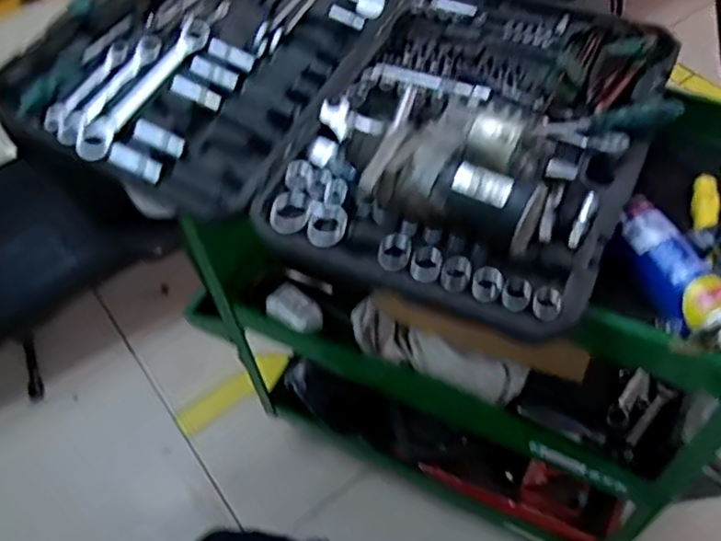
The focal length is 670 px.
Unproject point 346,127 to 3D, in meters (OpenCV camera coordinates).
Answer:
(-0.016, -0.159, 0.744)

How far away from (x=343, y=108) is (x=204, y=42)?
0.213 m

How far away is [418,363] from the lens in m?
1.002

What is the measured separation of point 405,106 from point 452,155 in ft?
0.501

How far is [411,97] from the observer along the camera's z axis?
75.7cm

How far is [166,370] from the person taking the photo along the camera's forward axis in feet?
5.529

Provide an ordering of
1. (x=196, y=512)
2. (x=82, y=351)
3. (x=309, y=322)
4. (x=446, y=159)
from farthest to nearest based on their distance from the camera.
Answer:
(x=82, y=351)
(x=196, y=512)
(x=309, y=322)
(x=446, y=159)

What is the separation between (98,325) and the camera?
1.631 meters

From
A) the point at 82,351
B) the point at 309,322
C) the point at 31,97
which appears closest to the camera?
the point at 31,97

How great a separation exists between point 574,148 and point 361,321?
472 mm

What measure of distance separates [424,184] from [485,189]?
0.181 feet

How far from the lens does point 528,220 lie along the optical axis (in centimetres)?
59.2

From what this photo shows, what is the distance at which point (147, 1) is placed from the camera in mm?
857

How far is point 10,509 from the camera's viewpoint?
1.437 meters

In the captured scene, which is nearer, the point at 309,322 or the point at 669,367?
the point at 669,367

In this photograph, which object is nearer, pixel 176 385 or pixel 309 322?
pixel 309 322

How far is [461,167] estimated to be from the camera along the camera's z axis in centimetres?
60.7

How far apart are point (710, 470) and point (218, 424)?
3.257 ft

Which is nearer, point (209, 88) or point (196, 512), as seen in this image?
point (209, 88)

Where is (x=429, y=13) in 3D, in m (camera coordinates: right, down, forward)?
(0.090, -0.336, 0.875)

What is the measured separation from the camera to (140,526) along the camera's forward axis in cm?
145.9

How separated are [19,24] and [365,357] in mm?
1684

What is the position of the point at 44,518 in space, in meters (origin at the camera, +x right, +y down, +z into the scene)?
(-0.688, 0.540, 1.457)
